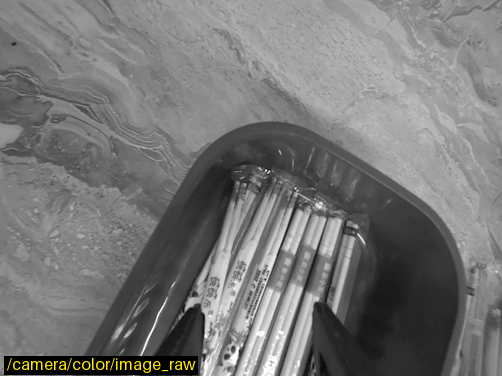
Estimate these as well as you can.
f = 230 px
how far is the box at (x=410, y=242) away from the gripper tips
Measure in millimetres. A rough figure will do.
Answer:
I'd put it at 112 millimeters.
